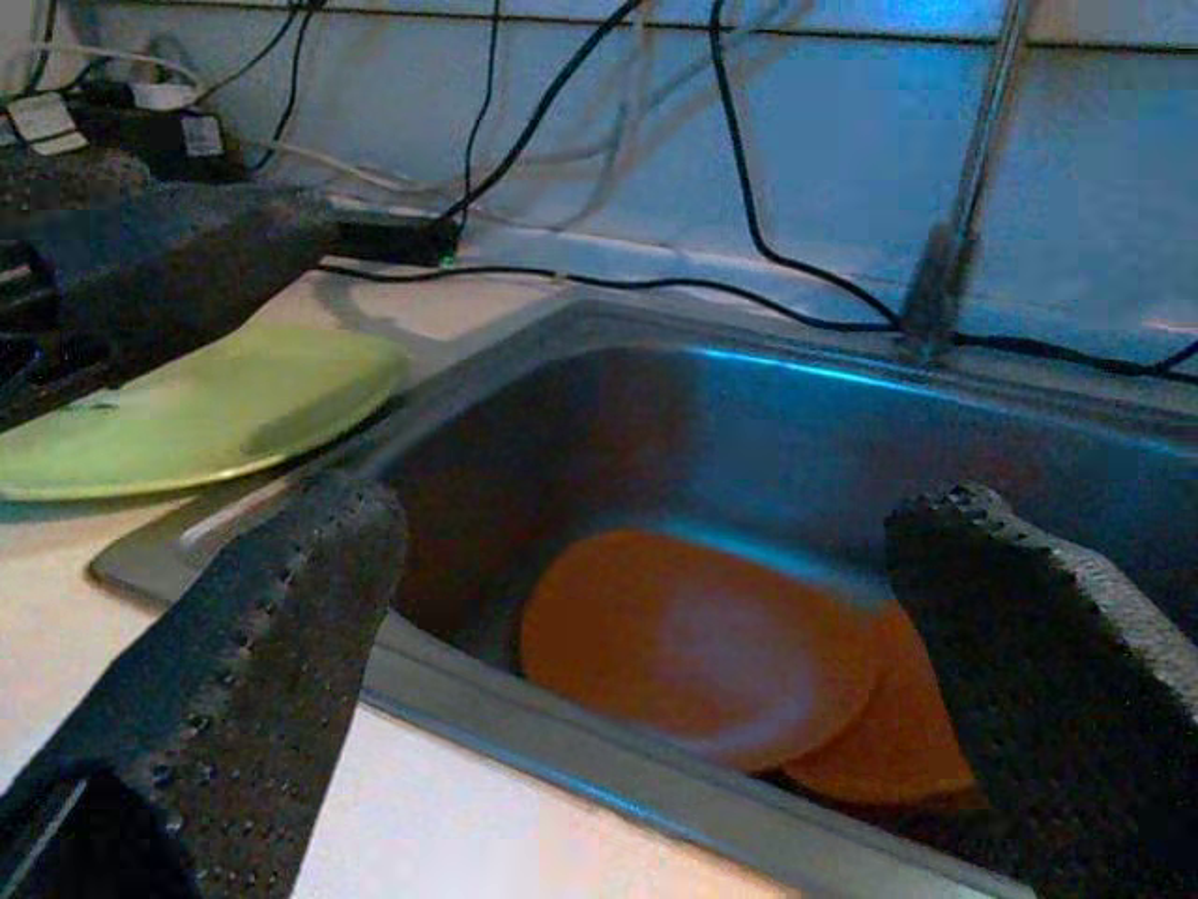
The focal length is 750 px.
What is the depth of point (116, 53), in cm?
73.1
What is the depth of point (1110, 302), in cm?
49.3
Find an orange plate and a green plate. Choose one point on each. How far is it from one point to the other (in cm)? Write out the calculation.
Orange plate: at (667, 635), depth ~ 47.2 cm
Green plate: at (272, 392), depth ~ 40.1 cm
Gap across the image ~ 26.3 cm
Depth gap = 47.2 - 40.1 = 7.1 cm
Total distance = sqrt(gap across the image**2 + depth gap**2) = sqrt(26.3**2 + 7.1**2) = 27.2 cm
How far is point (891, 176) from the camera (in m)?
0.514
